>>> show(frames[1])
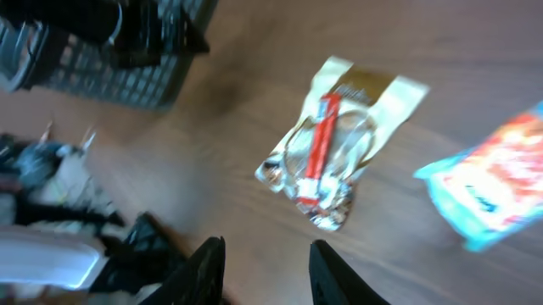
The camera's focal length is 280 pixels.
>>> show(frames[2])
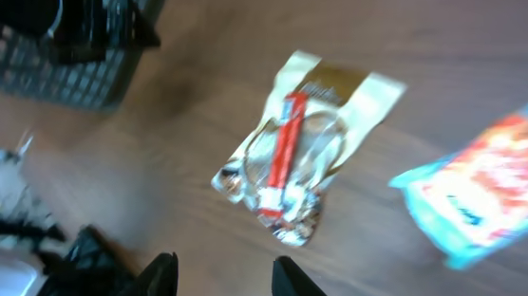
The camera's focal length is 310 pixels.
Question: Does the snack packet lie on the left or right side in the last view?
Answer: Right.

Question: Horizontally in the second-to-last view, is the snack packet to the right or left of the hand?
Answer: Right.

